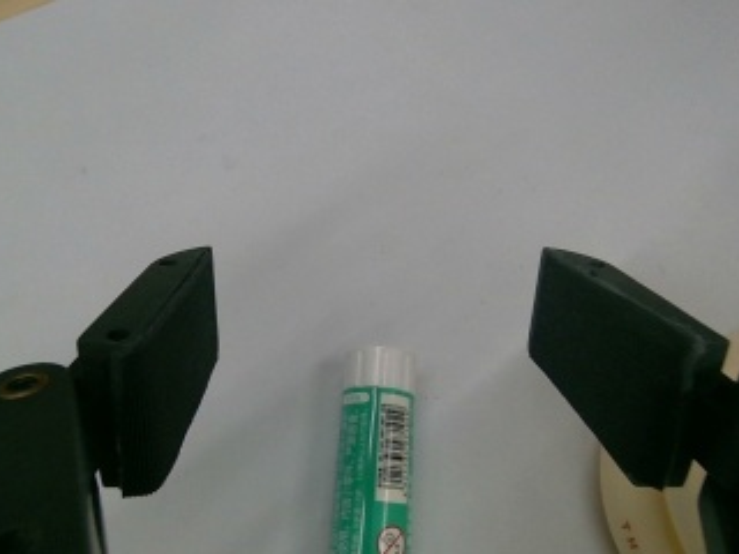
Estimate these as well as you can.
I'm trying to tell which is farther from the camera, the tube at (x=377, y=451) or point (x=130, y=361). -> The tube at (x=377, y=451).
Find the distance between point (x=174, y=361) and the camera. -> 8.1 cm.
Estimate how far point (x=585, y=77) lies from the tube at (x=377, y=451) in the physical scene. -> 23.0 cm.
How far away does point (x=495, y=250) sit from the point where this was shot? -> 22.2 cm.
